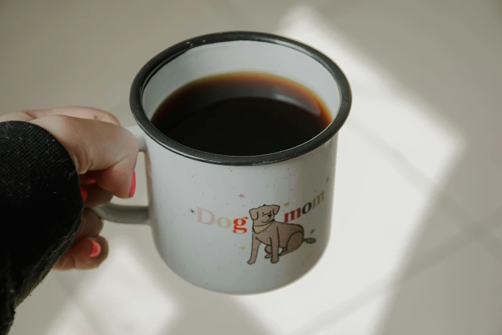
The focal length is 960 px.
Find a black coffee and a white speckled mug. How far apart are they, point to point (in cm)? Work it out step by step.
Black coffee: pixel (241, 114), depth: about 42.5 cm
White speckled mug: pixel (237, 192), depth: about 36.0 cm
Gap across the image: about 3.3 cm
Depth gap = 42.5 - 36.0 = 6.5 cm
Total distance = sqrt(gap across the image^2 + depth gap^2) = sqrt(3.3^2 + 6.5^2) = 7.3 cm
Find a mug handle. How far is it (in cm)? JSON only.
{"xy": [122, 210], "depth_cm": 41.7}
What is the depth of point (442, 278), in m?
0.51
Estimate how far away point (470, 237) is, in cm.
53.4
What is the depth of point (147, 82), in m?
0.39
